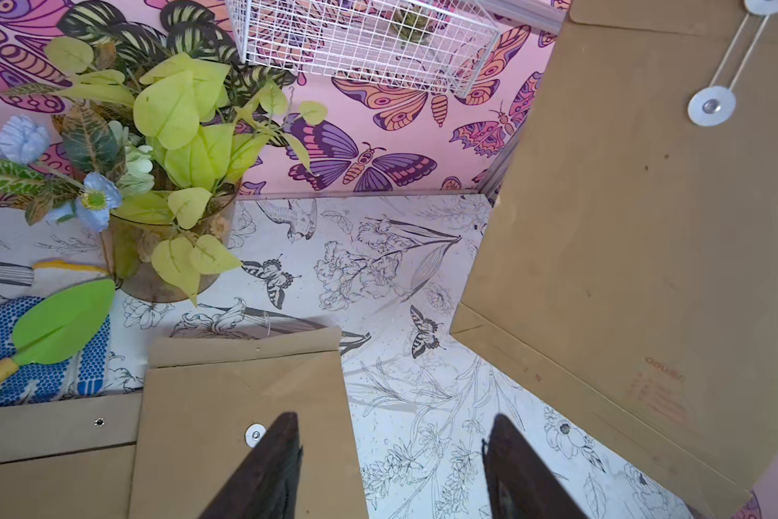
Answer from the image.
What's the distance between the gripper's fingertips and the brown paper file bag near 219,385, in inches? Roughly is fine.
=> 17 in.
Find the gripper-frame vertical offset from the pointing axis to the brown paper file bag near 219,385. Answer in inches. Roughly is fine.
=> 11 in down.
